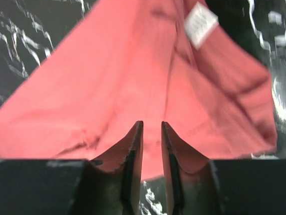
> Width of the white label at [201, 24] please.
1.2 in
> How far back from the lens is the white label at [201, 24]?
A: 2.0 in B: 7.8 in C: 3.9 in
B
